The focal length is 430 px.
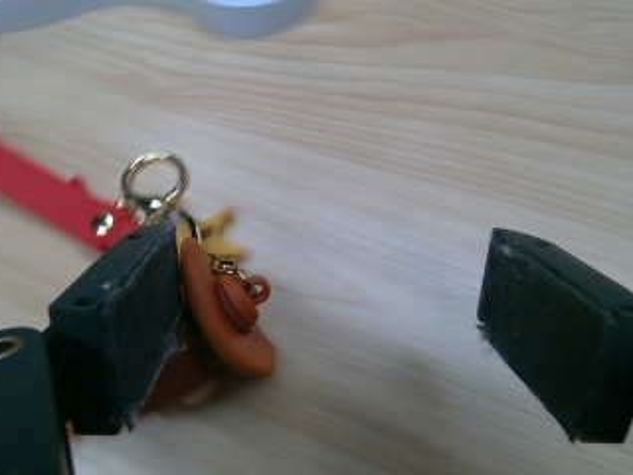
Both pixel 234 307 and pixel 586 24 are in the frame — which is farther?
pixel 586 24

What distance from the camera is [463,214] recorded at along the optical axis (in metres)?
0.147

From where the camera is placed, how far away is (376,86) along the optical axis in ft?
0.574

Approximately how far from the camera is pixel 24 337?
0.061 m

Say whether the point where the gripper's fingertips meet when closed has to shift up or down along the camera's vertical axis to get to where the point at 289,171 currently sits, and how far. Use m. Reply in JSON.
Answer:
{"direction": "up", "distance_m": 0.030}

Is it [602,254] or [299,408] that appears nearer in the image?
[299,408]

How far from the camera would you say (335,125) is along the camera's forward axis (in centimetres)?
16.5

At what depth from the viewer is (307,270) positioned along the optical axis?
138mm

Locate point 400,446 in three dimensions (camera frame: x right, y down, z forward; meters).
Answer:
(0.022, 0.055, 0.114)

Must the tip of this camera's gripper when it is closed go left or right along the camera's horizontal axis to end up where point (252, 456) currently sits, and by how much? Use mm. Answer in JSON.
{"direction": "left", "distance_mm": 20}

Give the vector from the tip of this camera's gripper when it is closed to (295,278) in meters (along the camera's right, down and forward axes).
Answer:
(-0.010, 0.006, 0.023)

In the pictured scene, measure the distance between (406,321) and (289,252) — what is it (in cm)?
4.2

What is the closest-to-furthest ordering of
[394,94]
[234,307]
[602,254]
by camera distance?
[234,307] → [602,254] → [394,94]

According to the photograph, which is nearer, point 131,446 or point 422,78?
point 131,446

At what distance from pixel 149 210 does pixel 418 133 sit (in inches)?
4.02

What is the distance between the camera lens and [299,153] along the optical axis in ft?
0.523

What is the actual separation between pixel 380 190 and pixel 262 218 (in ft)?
0.139

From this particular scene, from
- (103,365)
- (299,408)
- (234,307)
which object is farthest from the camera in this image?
(299,408)

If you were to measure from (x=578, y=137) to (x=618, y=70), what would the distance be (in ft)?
0.140

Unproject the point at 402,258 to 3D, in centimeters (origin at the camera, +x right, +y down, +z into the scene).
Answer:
(2.7, 0.7, 13.9)

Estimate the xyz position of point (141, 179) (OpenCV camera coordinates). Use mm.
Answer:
(-64, -21, 154)

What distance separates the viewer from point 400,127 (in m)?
0.165

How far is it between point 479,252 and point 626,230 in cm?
4.9

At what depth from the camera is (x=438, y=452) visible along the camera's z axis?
113mm

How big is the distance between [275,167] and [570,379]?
11.2 cm

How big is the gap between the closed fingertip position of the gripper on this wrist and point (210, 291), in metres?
0.032

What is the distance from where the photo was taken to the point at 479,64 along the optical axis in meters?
0.181
